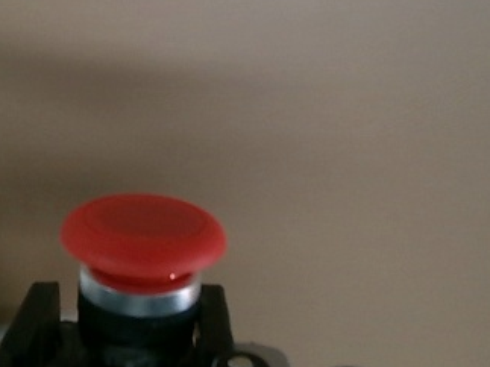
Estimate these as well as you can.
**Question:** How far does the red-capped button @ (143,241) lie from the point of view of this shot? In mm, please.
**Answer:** The camera is 136 mm from the red-capped button @ (143,241).

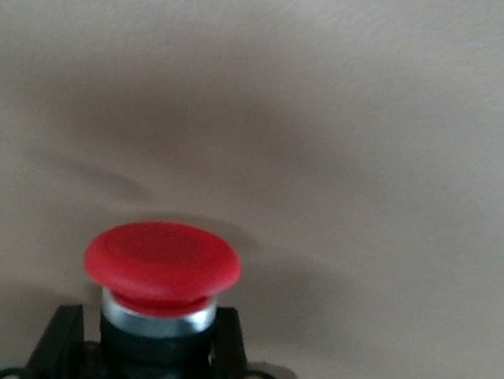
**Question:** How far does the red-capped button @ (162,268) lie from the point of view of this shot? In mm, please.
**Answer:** The camera is 135 mm from the red-capped button @ (162,268).

